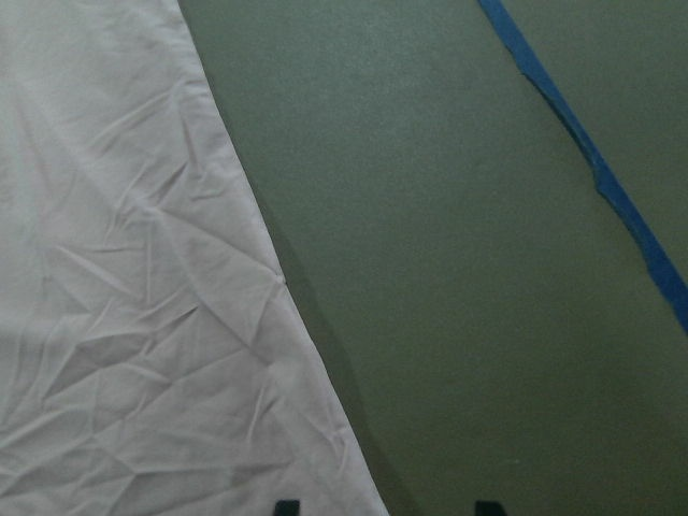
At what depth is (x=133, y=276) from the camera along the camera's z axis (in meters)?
0.243

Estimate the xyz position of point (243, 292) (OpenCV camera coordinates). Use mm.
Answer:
(-47, 17, 230)

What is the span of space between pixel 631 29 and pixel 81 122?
28.1 cm

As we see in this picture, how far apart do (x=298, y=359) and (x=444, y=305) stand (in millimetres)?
68

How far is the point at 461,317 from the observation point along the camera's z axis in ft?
0.699

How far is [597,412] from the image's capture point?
196 millimetres

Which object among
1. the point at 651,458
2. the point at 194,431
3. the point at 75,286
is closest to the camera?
the point at 651,458

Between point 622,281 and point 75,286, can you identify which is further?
point 75,286

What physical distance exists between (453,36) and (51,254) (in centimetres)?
22.9

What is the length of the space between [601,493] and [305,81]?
224 mm

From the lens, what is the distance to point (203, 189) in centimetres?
24.7

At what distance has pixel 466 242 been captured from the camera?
220 mm

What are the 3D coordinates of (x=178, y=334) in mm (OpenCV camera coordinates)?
(-78, 37, 232)

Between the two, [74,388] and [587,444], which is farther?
[74,388]

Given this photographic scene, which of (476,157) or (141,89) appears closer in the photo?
(476,157)

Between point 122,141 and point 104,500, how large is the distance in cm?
17.5

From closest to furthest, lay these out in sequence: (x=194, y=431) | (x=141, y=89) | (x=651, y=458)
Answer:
1. (x=651, y=458)
2. (x=194, y=431)
3. (x=141, y=89)

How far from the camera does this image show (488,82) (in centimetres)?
23.6

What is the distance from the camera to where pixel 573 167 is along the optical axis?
220 mm

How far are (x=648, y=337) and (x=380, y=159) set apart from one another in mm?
136

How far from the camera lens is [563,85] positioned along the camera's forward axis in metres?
0.229

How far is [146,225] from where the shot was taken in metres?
0.248

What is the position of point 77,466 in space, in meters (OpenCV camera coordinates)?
(-0.121, 0.095, 0.225)
